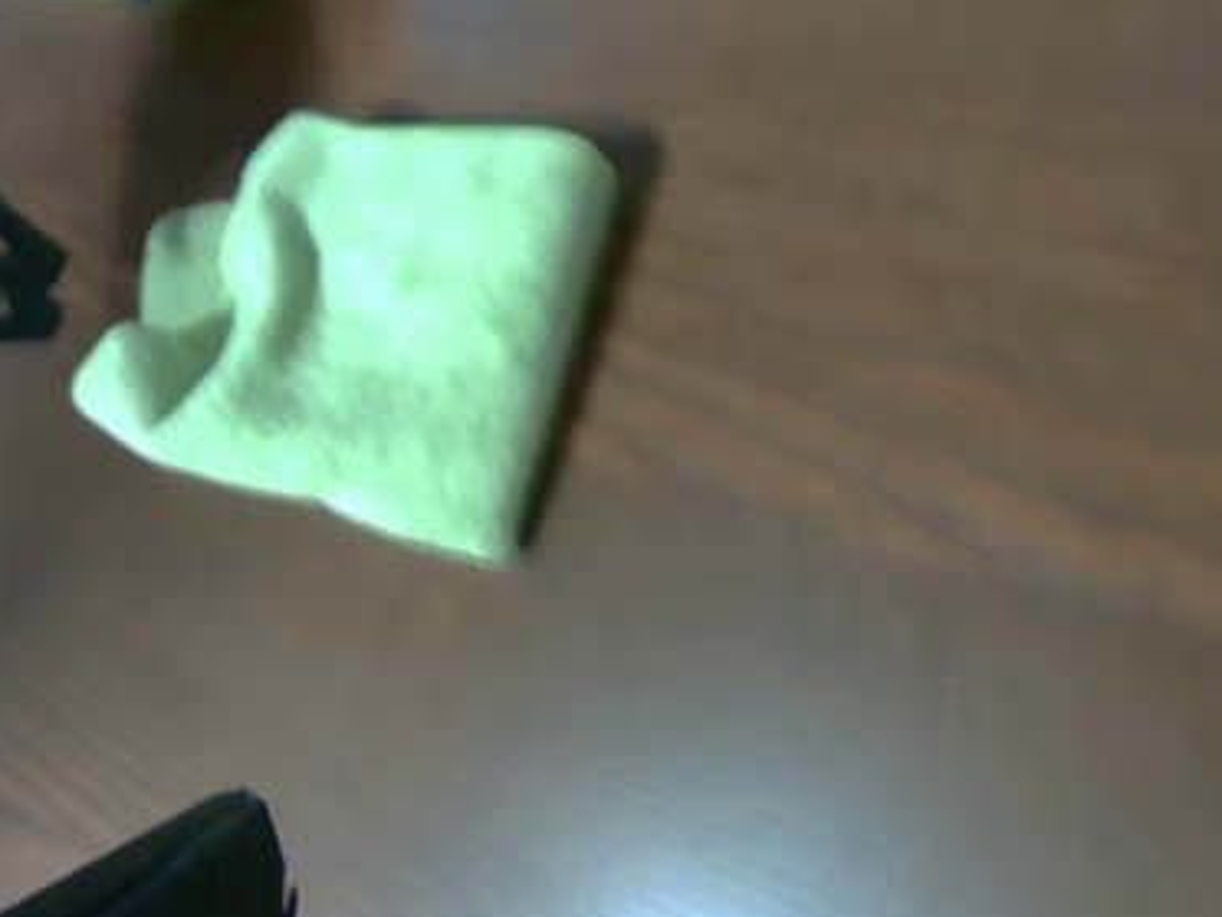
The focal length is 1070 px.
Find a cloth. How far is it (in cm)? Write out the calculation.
Position in the image: (333, 369)
Edges: (287, 494), (390, 130)
Span in the image = √((390 − 287)² + (494 − 130)²) = 378 px
Actual span ≈ 12.1 cm
Distance from the camera = focal length × actual span ÷ span in the image = 1070 × 12.1 ÷ 378 = 34.3 cm
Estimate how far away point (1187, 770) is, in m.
0.238
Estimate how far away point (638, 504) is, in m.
0.310
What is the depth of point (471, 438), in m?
0.306
